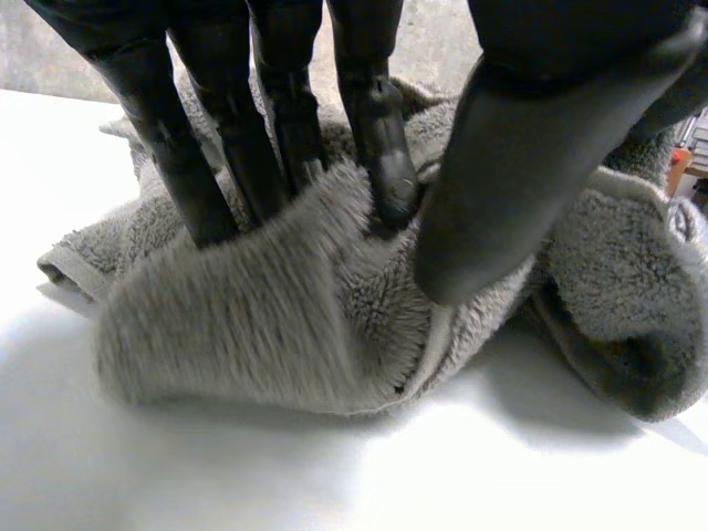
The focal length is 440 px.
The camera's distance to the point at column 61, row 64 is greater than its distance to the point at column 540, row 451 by 40.3 cm.
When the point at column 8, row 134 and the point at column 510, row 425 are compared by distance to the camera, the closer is the point at column 510, row 425.
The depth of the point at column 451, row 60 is 101.0 cm.
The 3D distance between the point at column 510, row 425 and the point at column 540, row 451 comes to 1.5 cm.
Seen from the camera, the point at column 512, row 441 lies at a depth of 17.4 cm.
